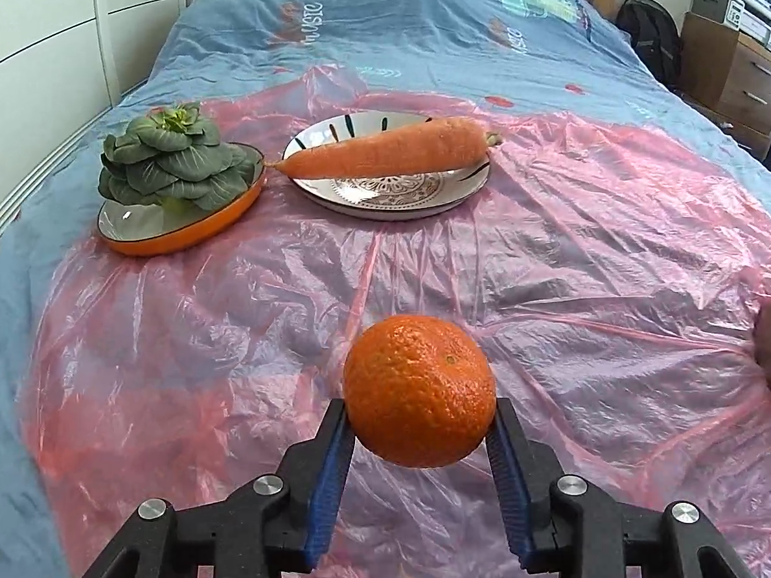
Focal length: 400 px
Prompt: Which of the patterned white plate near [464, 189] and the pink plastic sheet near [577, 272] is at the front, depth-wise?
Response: The nearer one is the pink plastic sheet.

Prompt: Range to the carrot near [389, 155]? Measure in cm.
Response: I'd say 31.4 cm.

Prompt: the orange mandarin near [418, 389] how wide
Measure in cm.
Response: About 4.3 cm across.

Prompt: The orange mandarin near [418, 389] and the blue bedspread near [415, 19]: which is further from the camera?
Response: The blue bedspread, it's more distant.

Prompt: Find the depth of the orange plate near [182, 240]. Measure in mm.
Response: That's 262 mm.

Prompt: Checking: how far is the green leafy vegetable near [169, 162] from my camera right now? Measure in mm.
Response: Maybe 259 mm.

